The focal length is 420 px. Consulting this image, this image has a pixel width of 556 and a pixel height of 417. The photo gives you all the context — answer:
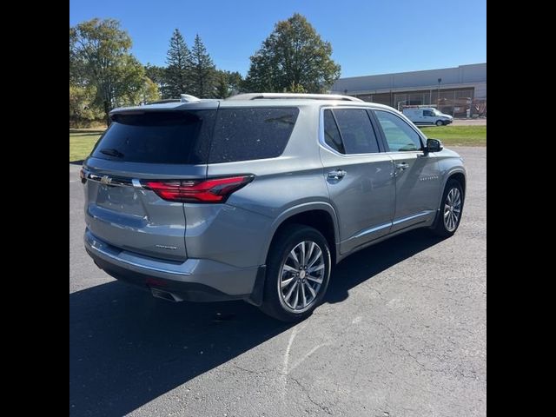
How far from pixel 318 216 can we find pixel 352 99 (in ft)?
4.87

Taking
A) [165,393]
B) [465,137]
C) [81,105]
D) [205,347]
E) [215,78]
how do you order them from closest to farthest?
[165,393], [205,347], [465,137], [81,105], [215,78]

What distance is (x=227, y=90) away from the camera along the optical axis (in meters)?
70.2

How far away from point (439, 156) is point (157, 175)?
3836mm

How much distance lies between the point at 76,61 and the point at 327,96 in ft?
188

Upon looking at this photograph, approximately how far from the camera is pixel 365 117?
4.50 meters

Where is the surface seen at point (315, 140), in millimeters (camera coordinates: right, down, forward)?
(333, -601, 3723)

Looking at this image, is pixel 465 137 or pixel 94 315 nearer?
pixel 94 315

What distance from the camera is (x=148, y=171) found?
2.98m

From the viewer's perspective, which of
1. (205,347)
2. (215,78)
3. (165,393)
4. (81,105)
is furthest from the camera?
(215,78)

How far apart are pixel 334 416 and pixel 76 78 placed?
192 feet

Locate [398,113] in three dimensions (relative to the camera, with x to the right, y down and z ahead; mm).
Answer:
(1445, -1143, 5070)

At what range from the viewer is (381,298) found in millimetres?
4070

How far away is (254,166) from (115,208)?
1133 millimetres

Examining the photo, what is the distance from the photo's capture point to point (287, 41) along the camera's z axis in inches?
2522

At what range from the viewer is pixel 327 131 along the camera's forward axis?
12.8 ft

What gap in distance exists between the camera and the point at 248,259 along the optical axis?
312 centimetres

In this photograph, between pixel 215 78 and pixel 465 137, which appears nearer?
pixel 465 137

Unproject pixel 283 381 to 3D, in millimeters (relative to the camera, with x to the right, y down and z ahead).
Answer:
(38, 1176, 2863)

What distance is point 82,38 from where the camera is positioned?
53688 mm

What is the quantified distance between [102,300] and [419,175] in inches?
146

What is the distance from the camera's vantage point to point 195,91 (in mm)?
64812

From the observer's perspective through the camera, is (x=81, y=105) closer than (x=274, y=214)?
No
